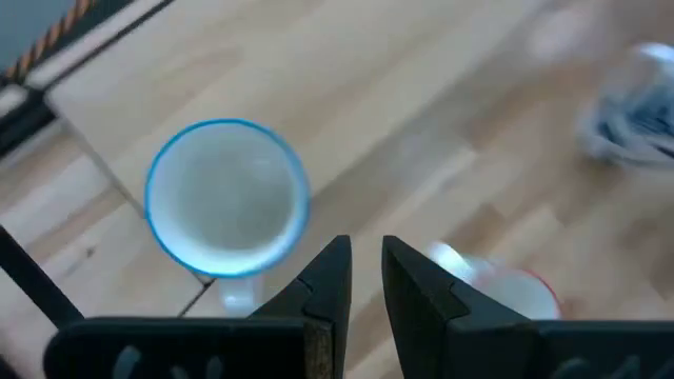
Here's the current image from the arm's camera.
A gripper closing on the mug at (x=228, y=183) needs an opening of about 8.7 centimeters.
